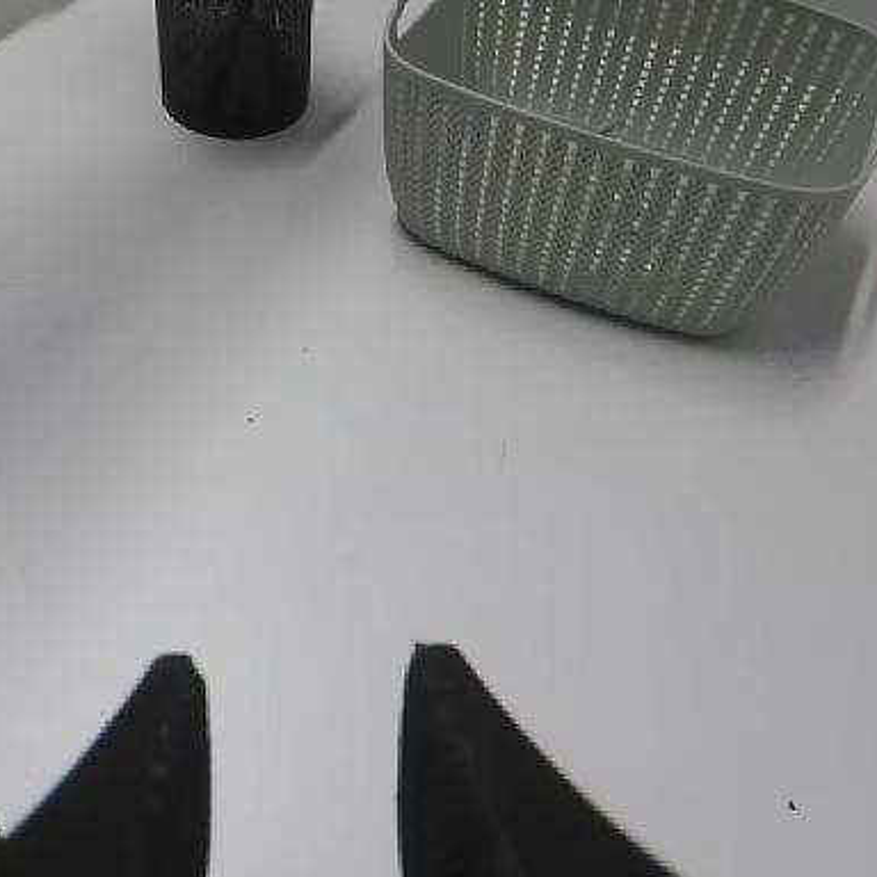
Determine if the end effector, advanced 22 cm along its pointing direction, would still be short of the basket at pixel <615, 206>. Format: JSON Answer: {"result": true}
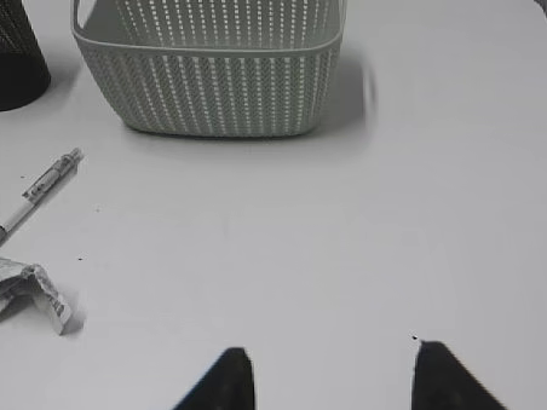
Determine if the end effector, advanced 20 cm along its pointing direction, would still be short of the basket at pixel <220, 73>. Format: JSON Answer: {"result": true}
